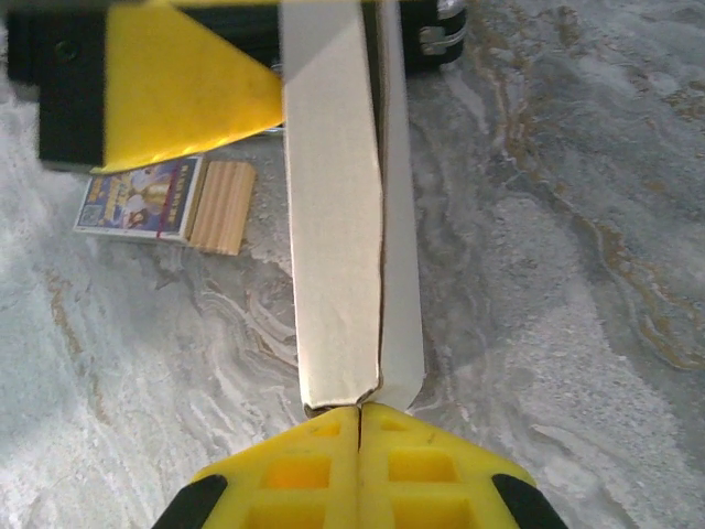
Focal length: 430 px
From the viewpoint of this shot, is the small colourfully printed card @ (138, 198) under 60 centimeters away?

Yes

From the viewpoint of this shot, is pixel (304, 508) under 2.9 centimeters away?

No

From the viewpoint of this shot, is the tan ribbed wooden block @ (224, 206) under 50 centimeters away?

Yes

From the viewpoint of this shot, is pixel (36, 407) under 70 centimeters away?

Yes

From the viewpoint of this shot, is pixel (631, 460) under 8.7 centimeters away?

No

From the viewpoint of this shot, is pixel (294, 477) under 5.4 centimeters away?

No

